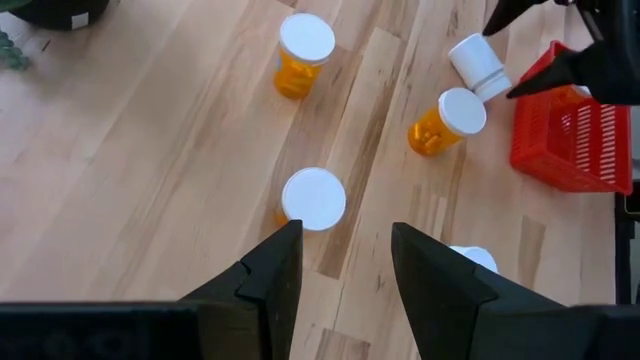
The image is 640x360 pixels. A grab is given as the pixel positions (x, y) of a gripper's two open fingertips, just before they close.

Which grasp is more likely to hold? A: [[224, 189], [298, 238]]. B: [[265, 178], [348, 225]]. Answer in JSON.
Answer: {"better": "B", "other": "finger_hits_object"}

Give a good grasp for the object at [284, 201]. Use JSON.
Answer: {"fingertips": [[278, 174], [335, 238]]}

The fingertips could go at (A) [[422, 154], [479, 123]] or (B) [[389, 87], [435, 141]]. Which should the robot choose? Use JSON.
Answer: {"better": "A", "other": "finger_hits_object"}

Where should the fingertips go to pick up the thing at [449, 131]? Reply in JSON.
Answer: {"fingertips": [[423, 97], [464, 153]]}

